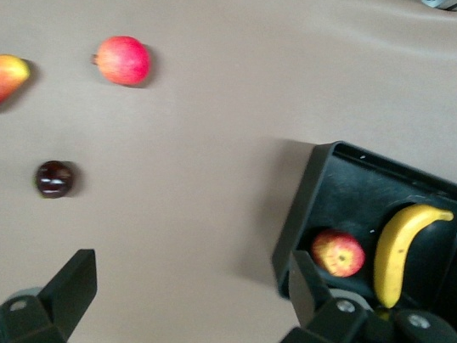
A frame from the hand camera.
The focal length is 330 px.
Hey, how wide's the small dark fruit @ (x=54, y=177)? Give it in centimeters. 5.7
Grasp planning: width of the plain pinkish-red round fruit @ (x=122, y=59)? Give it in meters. 0.079
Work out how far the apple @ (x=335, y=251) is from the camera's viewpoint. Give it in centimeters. 50.6
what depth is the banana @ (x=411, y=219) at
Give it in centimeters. 53.0
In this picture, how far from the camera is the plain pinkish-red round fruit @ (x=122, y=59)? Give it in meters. 0.480
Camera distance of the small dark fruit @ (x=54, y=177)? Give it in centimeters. 51.0
